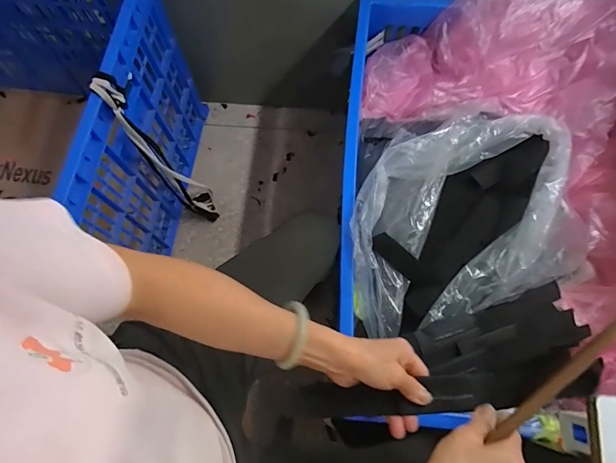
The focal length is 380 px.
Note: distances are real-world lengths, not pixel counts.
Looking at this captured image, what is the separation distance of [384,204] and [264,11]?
0.667 metres

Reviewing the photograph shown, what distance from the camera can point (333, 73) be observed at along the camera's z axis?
102.2 cm

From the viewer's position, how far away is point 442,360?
600 mm

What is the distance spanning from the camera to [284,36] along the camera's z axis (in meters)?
1.088

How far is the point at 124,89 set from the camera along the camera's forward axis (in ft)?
2.408

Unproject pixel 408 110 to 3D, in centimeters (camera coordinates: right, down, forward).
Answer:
(21.5, -25.9, 83.1)

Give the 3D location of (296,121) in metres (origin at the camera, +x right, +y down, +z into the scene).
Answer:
(-0.037, -0.346, 1.212)

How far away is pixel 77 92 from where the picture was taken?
4.084ft

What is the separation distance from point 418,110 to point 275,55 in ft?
1.693

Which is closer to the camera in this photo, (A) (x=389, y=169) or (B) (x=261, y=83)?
(A) (x=389, y=169)

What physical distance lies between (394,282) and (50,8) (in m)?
1.045

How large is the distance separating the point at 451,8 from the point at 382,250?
1.735ft

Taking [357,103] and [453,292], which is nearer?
[453,292]

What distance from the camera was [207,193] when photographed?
1082 mm

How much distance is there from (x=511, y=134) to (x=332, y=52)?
1.683ft

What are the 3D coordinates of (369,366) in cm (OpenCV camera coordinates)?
(6.2, 13.8, 39.1)

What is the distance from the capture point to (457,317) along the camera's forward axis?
0.652 meters

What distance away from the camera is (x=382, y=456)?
547mm

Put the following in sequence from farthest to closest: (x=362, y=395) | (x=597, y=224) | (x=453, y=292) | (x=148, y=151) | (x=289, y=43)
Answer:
(x=289, y=43) > (x=148, y=151) > (x=597, y=224) > (x=453, y=292) > (x=362, y=395)

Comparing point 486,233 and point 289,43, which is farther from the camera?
point 289,43

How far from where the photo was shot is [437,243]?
669 mm

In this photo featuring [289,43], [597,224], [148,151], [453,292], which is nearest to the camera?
[453,292]

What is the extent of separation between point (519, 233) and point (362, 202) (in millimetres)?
259
